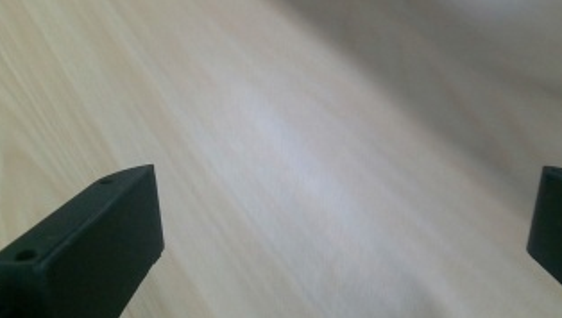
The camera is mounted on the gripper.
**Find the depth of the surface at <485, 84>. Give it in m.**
~0.223 meters

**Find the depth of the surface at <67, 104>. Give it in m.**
~0.231 meters

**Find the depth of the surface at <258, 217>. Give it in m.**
~0.187 meters

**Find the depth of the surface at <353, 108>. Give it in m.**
~0.219 meters

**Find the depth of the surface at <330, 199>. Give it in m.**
~0.190 meters

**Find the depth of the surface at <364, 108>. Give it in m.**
~0.218 meters

